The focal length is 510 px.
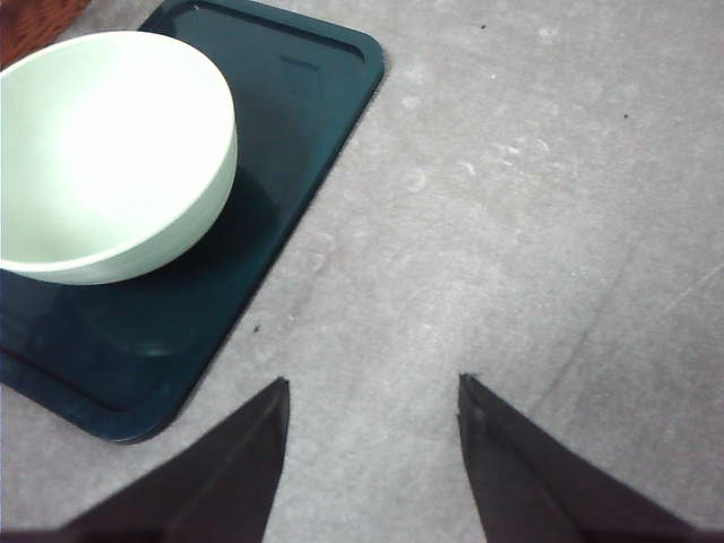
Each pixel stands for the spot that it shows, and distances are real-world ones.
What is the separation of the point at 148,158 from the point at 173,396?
0.131m

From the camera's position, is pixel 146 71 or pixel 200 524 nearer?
pixel 200 524

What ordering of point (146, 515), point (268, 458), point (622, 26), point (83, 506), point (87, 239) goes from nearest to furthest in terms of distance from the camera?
point (146, 515), point (268, 458), point (83, 506), point (87, 239), point (622, 26)

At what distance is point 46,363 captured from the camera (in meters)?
0.244

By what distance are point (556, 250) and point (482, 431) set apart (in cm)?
18.0

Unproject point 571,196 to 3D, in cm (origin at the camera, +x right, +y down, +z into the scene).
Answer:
(10.6, -3.9, 27.3)

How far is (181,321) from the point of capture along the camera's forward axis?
250 mm

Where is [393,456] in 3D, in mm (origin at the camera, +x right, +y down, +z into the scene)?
(9, 81, 222)

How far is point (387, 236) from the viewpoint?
269 mm

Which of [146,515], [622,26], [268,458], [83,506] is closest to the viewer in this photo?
[146,515]

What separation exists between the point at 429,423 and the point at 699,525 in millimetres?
114

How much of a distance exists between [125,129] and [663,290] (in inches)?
11.28

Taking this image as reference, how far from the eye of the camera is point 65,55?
252 millimetres

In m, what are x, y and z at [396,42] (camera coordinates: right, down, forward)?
(0.016, -0.146, 0.329)

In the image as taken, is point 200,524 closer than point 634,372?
Yes

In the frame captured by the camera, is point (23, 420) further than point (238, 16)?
No

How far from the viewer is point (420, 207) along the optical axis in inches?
10.83

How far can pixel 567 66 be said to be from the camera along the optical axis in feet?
1.026

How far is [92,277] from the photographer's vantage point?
206mm

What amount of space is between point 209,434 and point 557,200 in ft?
0.754

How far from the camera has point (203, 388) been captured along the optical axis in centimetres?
23.9

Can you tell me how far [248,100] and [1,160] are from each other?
0.131 metres

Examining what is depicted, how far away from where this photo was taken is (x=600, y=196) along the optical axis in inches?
10.73
